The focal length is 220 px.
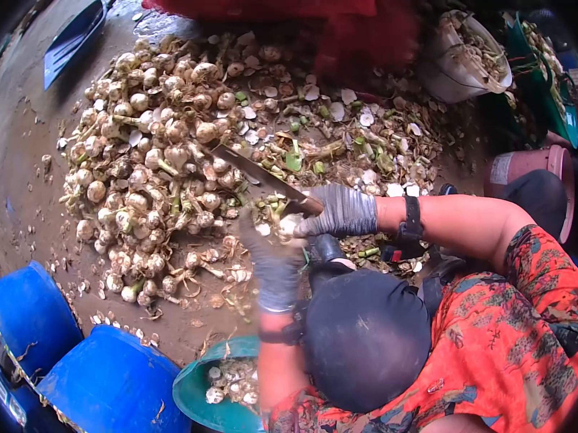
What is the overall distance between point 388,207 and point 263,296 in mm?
218

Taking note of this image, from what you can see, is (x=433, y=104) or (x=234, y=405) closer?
(x=433, y=104)

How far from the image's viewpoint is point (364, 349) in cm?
14.8

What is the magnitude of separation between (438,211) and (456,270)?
149 mm

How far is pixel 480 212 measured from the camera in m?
0.23

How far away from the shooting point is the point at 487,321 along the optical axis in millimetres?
127

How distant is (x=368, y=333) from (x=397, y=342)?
0.089ft

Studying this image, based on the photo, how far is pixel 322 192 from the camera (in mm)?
317

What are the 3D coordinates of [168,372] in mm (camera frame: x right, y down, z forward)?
(-411, 528, 535)

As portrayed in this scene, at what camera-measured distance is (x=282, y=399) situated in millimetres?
263

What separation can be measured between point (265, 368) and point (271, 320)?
0.09 meters

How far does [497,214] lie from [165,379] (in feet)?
3.08

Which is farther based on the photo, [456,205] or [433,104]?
[433,104]

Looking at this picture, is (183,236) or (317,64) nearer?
(317,64)

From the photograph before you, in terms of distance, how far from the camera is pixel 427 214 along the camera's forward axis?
26.0cm

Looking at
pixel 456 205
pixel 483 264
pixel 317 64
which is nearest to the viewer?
pixel 456 205

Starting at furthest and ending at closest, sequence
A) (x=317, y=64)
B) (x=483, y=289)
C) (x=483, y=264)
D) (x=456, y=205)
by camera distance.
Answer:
(x=317, y=64), (x=483, y=264), (x=456, y=205), (x=483, y=289)

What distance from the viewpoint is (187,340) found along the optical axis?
0.59 metres

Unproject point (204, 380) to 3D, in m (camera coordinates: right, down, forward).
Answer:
(-0.296, 0.571, 0.579)

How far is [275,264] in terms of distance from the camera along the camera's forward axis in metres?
0.30

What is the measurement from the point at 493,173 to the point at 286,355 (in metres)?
0.86

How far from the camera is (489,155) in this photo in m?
0.56

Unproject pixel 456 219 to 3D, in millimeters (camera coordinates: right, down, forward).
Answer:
(230, 1, 243)
